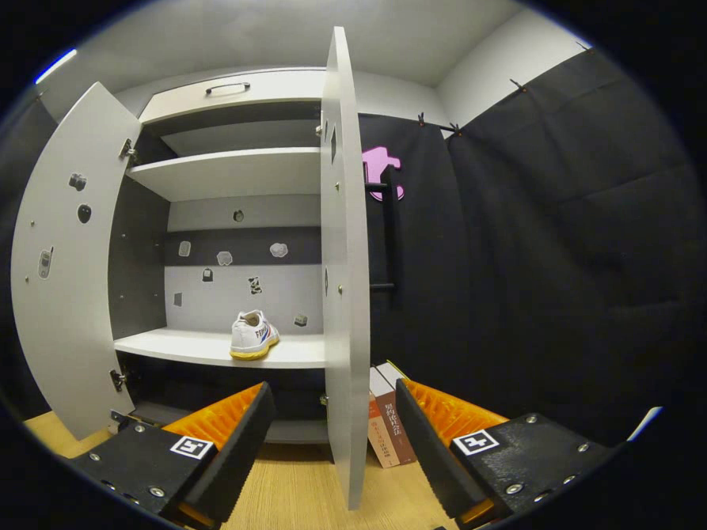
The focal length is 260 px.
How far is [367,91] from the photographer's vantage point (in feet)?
5.267

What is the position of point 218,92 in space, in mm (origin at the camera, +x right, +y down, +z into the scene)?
(-318, -485, 415)

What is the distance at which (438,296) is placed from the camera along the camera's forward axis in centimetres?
93.1

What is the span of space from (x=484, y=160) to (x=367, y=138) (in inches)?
20.93

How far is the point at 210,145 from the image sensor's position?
599 millimetres

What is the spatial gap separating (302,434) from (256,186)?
2.339ft

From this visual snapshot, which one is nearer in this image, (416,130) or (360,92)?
(416,130)

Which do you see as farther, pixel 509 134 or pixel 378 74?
pixel 378 74

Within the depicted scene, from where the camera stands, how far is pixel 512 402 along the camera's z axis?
67.8 centimetres

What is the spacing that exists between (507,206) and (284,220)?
2.683ft

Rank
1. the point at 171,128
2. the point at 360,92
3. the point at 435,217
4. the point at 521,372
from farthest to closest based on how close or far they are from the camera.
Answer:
the point at 360,92 > the point at 435,217 > the point at 521,372 > the point at 171,128

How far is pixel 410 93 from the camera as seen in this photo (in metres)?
1.709

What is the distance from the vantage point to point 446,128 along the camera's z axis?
110.3 cm

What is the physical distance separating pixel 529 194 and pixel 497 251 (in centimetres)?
28.1

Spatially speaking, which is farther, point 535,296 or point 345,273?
point 535,296

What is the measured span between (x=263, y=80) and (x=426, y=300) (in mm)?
960

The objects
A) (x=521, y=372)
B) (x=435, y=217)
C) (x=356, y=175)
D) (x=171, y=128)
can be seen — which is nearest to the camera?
(x=356, y=175)

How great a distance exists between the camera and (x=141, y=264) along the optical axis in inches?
19.86

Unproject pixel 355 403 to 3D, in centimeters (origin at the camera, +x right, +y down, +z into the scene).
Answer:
(0.4, 11.8, 16.6)

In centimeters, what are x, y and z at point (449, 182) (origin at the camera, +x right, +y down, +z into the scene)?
(43.2, -41.2, 101.5)

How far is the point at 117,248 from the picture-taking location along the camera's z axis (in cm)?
39.4

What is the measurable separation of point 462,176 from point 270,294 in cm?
101.5

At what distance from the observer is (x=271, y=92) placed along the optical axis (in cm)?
43.6
